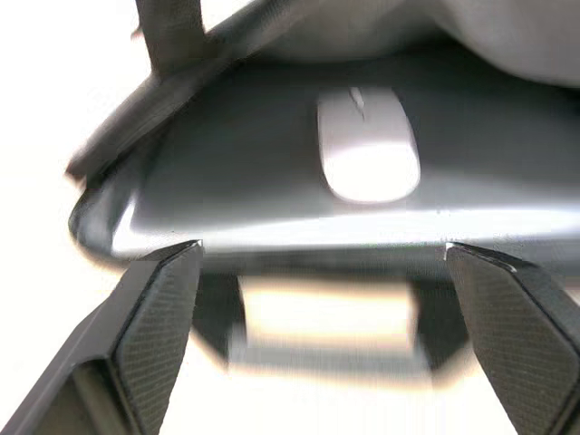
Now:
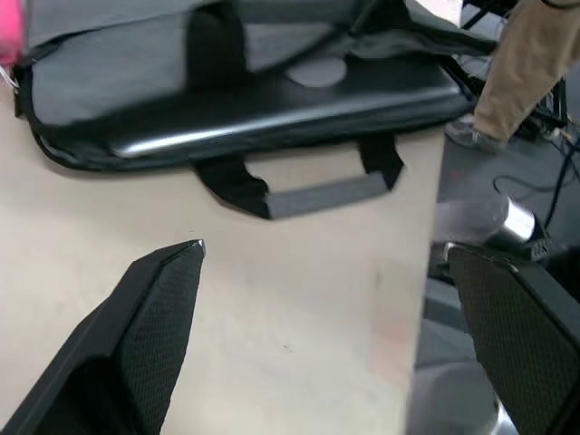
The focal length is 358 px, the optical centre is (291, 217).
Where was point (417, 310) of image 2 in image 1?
out of view
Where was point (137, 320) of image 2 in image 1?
on the gripper
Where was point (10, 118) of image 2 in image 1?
hidden
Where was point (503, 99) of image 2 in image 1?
out of view
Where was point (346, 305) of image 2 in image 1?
out of view
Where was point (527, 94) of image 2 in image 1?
out of view
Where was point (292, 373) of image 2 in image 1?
out of view
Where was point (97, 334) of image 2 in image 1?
on the gripper
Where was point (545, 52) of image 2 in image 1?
out of view
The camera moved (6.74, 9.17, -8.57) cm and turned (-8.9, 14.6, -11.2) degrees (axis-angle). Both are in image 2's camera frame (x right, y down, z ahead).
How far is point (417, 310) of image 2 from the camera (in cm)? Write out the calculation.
Match in image 1: out of view, so can't triangulate
Estimated depth ≈ 21.7 cm
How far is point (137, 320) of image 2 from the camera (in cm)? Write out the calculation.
Match in image 1: it moves with the camera, so can't triangulate
Estimated depth ≈ 6.3 cm
